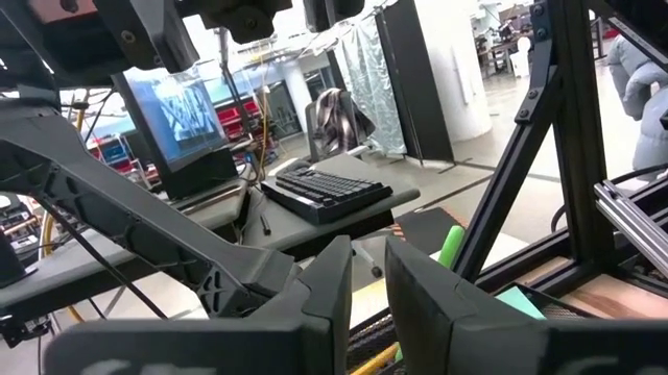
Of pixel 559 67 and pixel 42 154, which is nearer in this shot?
pixel 42 154

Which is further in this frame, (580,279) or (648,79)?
(648,79)

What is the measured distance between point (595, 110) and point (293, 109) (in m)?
4.188

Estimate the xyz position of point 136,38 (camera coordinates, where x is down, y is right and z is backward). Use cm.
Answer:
(-6.6, -8.6, -14.4)

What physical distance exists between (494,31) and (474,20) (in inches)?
11.69

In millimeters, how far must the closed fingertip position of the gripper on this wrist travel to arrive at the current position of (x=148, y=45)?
129

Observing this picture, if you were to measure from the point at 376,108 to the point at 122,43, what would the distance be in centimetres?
413.3

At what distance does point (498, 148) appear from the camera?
342.7 cm

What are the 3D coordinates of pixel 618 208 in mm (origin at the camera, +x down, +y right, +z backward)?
(18, 282, -335)

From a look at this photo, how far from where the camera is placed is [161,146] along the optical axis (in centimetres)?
57.2

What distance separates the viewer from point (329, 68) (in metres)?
4.298

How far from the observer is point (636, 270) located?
0.357 m

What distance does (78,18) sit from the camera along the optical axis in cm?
15.2

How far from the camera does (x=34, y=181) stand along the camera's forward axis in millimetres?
258

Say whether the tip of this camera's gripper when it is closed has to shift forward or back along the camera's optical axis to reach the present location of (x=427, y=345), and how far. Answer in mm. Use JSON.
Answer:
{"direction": "back", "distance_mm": 40}

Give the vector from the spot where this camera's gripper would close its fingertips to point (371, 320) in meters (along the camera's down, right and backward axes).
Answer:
(0.130, 0.029, -0.279)

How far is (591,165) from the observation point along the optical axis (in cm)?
34.0

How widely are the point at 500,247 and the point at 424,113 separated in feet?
10.607

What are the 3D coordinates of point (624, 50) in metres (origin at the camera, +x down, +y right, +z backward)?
(-0.657, 1.343, -1.562)

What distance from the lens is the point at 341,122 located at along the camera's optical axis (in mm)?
2181

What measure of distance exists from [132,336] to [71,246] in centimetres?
85.0

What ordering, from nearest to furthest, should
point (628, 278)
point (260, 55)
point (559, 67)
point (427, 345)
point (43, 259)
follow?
point (427, 345), point (559, 67), point (628, 278), point (43, 259), point (260, 55)

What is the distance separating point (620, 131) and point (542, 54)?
259.6 centimetres

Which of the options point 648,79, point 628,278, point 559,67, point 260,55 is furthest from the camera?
point 260,55

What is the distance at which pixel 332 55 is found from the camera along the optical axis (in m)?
4.279

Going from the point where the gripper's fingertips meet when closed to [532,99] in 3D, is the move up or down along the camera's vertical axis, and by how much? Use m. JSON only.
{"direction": "up", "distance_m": 0.105}

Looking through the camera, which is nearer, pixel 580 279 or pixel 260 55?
pixel 580 279
